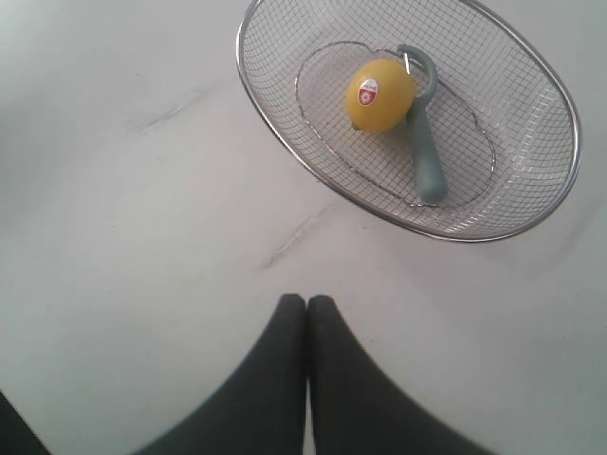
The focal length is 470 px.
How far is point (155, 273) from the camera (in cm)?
40.8
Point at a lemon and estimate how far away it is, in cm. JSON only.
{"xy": [380, 95], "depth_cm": 39.6}
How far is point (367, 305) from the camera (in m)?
0.40
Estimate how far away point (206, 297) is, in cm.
40.0
